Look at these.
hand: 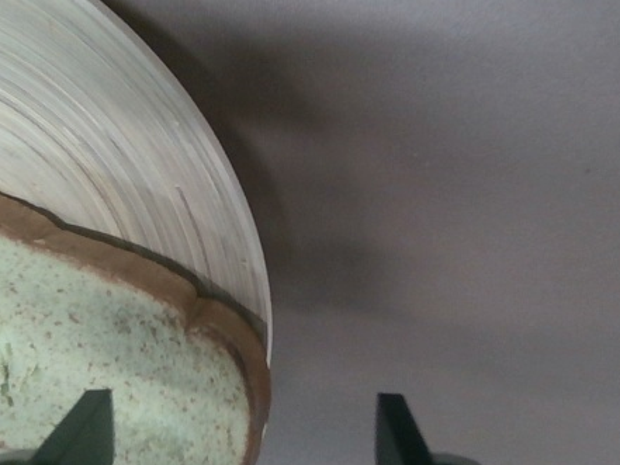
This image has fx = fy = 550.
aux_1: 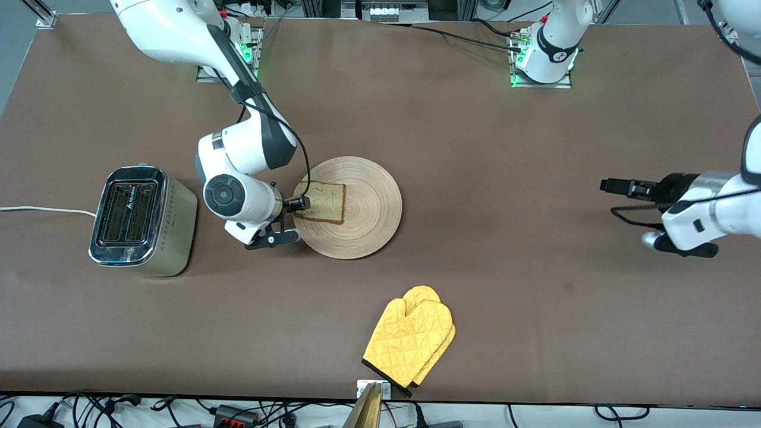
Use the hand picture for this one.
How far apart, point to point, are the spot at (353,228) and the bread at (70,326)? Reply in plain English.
Close to 4.7 inches.
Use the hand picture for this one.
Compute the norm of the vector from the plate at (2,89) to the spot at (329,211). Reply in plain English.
About 5.3 inches, straight-line.
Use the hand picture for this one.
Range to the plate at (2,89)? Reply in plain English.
The camera is 7.8 inches from the plate at (2,89).
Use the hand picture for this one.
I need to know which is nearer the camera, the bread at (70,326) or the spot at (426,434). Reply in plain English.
That's the bread at (70,326).
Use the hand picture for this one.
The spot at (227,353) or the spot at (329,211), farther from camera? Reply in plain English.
That would be the spot at (329,211).
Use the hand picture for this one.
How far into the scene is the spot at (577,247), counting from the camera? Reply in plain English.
About 8.9 inches.
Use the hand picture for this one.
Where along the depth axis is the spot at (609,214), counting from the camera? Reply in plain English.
Maybe 8.7 inches.
